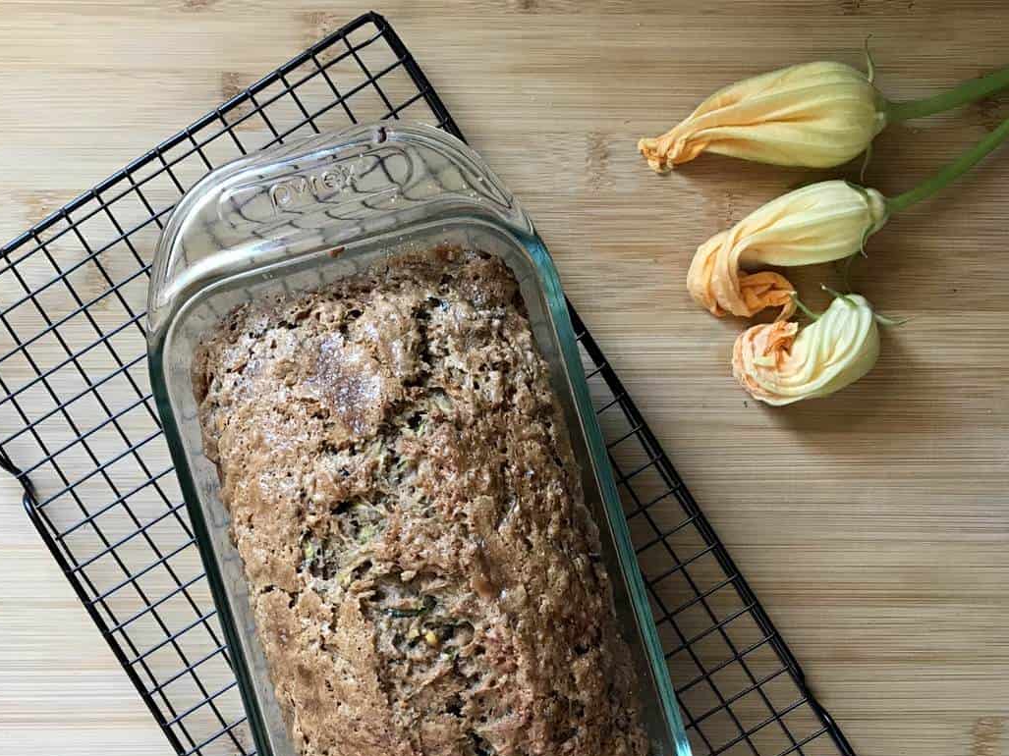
Euclidean distance the black wire cooling rack located at (174,656) to the baked bread crust located at (429,587) - 5 inches
which nearer the black wire cooling rack located at (174,656) or the baked bread crust located at (429,587) - The baked bread crust
sensor-to-squash blossom located at (780,120) distance - 22 inches
